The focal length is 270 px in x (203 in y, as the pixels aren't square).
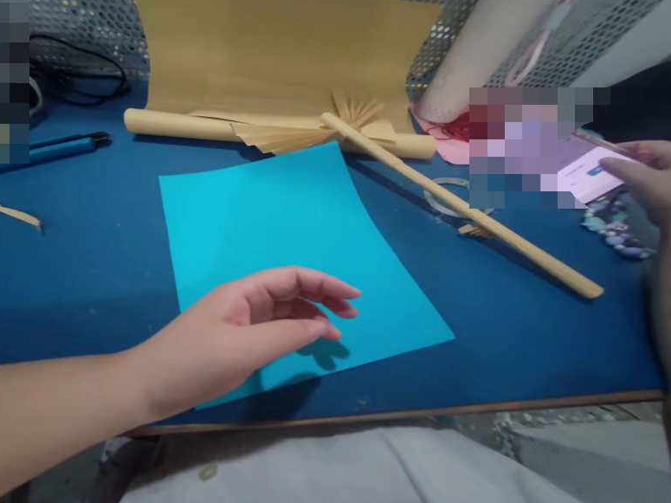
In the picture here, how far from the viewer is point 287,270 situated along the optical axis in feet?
0.515

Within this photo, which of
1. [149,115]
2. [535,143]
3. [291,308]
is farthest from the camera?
[535,143]

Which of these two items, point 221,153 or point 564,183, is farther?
point 564,183

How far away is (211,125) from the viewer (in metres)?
0.314

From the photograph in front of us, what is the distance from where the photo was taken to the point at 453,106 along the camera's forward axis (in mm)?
467

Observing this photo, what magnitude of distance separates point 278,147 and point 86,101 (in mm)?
304

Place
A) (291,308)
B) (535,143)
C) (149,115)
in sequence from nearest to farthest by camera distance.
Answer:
(291,308), (149,115), (535,143)

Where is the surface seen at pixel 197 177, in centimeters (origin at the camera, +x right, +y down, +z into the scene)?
(-15.4, -10.8, 28.0)

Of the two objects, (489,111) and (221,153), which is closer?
(221,153)

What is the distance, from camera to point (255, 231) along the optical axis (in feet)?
0.822

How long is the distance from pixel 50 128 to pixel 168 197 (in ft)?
0.732

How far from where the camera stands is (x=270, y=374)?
0.613 feet

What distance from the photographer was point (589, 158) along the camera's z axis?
40.1 cm

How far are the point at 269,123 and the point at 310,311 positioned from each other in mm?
318

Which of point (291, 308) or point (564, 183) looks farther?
point (564, 183)

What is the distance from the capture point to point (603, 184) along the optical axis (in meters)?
0.397

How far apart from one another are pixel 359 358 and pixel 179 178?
29.5 centimetres

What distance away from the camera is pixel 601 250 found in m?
0.381

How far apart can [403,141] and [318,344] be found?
350 millimetres

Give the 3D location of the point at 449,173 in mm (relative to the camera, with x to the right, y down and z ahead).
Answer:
(149, -140, 411)

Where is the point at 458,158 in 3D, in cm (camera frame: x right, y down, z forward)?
(16.5, -17.2, 42.6)

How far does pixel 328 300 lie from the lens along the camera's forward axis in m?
0.179

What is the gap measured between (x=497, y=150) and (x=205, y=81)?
0.410 m
